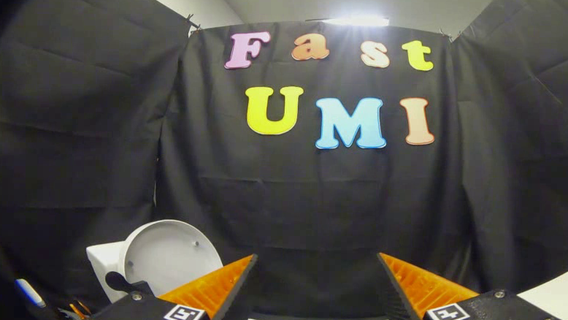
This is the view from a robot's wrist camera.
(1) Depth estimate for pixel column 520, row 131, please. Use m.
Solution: 0.617 m
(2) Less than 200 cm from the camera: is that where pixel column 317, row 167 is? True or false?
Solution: true
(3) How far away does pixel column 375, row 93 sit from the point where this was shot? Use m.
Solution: 1.205 m
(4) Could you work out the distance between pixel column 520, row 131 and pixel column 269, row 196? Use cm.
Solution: 120.4 cm
